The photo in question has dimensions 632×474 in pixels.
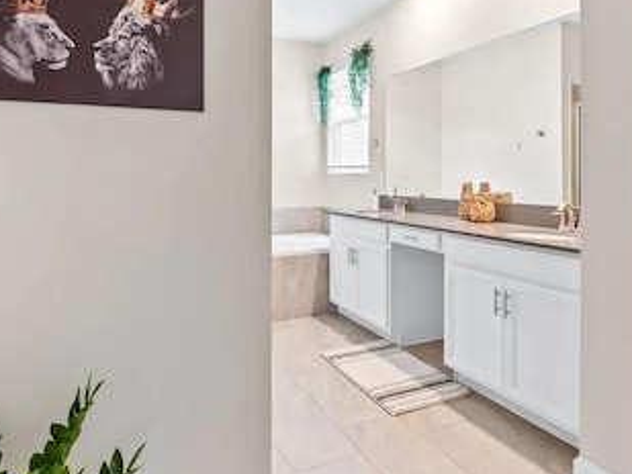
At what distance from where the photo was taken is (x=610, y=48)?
169cm

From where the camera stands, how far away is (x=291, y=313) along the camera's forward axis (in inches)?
167

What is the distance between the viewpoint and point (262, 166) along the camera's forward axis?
154cm

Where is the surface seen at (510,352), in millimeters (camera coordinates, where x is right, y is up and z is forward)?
(914, -525, 2433)

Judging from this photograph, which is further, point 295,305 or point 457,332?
point 295,305

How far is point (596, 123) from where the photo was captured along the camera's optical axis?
5.83 ft

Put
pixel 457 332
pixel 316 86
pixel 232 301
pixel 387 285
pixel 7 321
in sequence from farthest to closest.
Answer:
pixel 316 86 > pixel 387 285 > pixel 457 332 > pixel 232 301 > pixel 7 321

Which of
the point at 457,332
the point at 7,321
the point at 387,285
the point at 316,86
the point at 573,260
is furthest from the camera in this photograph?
the point at 316,86

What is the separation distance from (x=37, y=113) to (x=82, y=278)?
1.43 ft

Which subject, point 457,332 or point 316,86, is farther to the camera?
point 316,86

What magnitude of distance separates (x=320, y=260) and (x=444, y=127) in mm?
1480

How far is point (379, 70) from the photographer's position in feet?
13.8

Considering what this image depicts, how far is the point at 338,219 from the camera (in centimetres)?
402

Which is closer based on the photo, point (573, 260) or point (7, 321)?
point (7, 321)

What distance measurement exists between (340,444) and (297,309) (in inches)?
77.5

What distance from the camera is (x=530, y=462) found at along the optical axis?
2154mm

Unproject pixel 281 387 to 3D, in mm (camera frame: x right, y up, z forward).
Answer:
(-184, -803, 2900)

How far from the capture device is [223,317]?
1.54 meters

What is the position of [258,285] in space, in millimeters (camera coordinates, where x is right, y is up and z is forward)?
(-170, -136, 1573)

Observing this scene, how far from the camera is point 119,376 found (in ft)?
4.67

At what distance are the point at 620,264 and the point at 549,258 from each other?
409mm

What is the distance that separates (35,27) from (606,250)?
74.8 inches

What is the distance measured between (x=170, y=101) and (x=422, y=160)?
2815 mm
